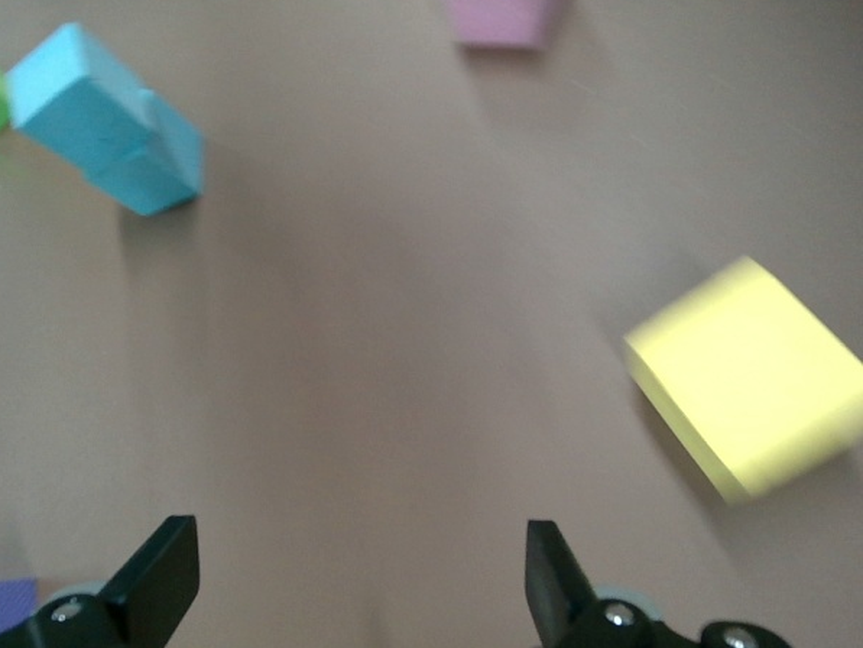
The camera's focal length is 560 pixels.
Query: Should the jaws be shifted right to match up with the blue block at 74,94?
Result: No
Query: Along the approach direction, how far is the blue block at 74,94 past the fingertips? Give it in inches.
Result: 8.2 inches
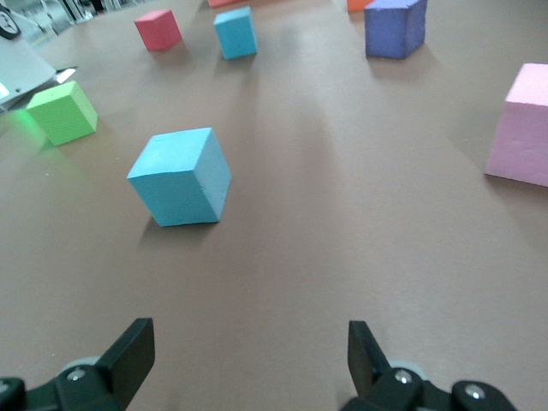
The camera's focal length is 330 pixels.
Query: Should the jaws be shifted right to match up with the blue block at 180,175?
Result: No
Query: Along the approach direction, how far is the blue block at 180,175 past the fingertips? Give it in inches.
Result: 4.1 inches
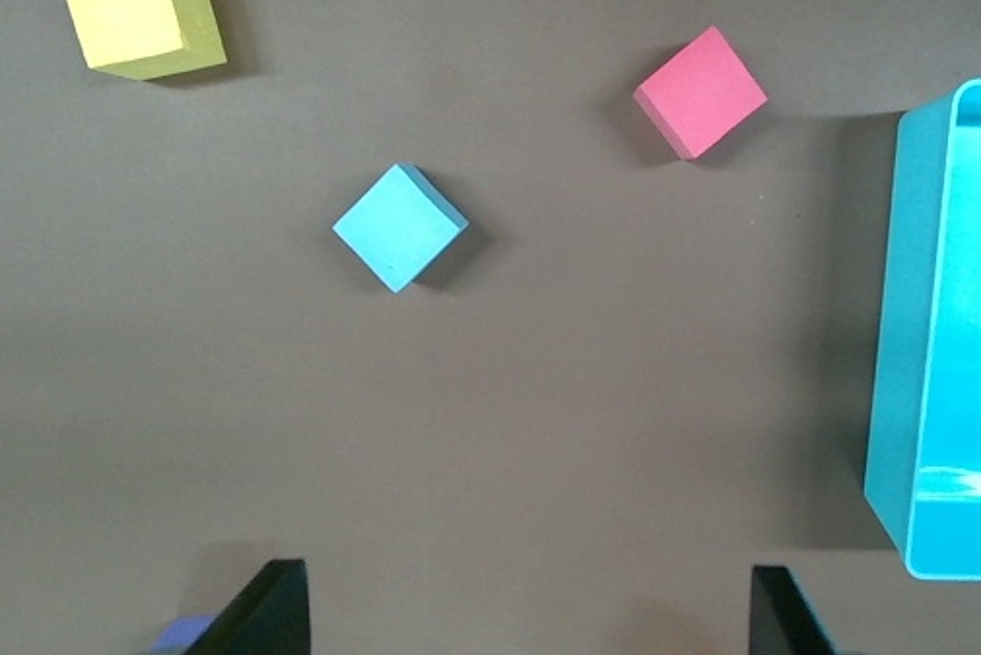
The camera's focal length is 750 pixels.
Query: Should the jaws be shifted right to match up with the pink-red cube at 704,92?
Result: Yes
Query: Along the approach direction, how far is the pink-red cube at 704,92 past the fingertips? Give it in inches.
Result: 13.1 inches
